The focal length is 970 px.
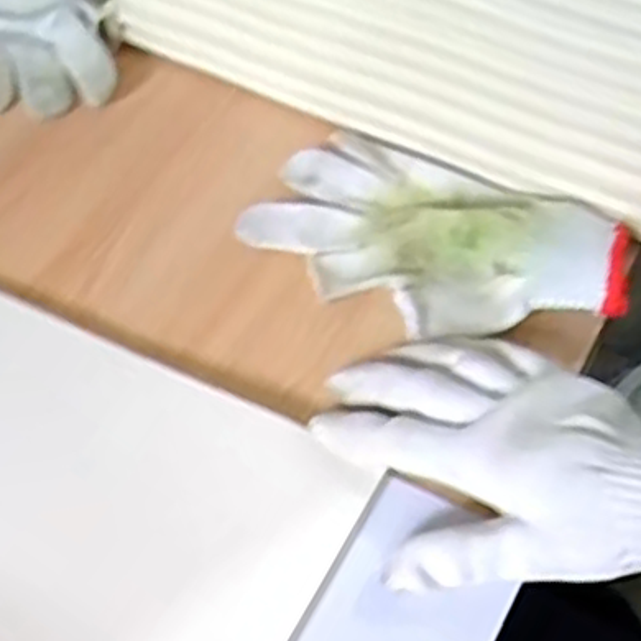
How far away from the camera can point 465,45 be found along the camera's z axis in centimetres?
47.4

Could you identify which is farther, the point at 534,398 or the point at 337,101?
the point at 337,101

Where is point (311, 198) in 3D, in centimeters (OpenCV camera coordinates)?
(-0.5, -6.6, 52.4)

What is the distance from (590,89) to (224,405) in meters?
0.225

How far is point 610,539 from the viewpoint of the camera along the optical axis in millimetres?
360

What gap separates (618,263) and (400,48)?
15.8 centimetres

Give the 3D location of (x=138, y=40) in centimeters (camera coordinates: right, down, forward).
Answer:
(-11.1, -17.2, 60.6)

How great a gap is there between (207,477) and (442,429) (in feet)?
0.355

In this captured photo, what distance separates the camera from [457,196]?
0.513 metres

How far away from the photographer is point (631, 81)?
433 mm

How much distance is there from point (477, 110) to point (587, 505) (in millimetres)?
225

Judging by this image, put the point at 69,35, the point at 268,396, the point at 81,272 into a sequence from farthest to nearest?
the point at 69,35
the point at 81,272
the point at 268,396

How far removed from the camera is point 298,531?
16.36 inches

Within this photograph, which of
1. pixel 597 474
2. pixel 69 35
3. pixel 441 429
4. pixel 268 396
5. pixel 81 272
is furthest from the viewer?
pixel 69 35

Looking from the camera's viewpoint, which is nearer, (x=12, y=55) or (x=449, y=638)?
(x=449, y=638)

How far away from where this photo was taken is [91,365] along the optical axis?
0.464m

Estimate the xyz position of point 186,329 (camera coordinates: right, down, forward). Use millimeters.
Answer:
(-66, 5, 486)

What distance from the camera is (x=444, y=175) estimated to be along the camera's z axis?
20.43 inches

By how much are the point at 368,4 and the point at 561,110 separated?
11.2 centimetres

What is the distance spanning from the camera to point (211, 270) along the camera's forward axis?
19.94 inches

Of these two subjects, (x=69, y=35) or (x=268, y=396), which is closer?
(x=268, y=396)

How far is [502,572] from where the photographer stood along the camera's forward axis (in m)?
0.375

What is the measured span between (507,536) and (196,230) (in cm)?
24.1
